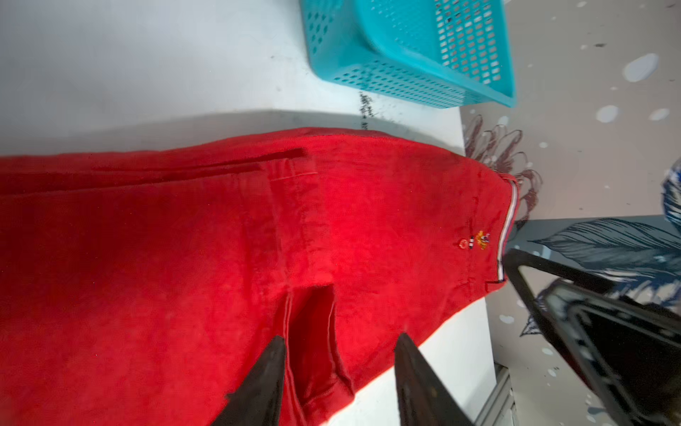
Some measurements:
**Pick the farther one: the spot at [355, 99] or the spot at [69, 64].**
spot at [355, 99]

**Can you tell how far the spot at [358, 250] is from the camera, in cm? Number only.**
23

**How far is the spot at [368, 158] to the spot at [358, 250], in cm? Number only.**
8

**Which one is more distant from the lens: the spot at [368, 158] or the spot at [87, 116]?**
spot at [368, 158]

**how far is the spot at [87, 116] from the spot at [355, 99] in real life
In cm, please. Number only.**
24

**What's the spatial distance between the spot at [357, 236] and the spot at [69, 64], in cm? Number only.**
22

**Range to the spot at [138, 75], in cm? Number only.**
16

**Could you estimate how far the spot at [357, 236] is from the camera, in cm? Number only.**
23

